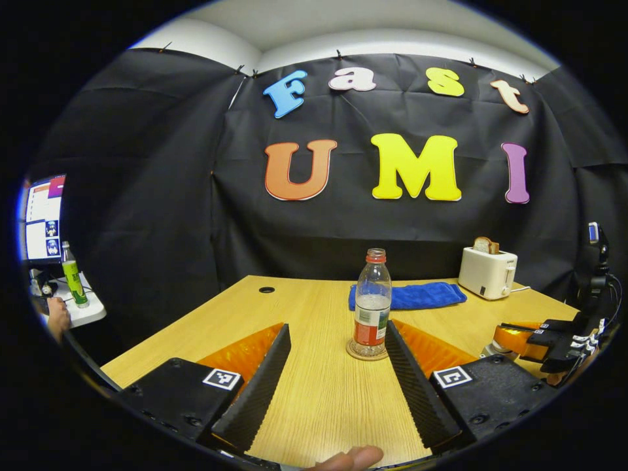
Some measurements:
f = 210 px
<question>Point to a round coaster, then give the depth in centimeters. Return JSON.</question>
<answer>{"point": [351, 350], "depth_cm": 31}</answer>
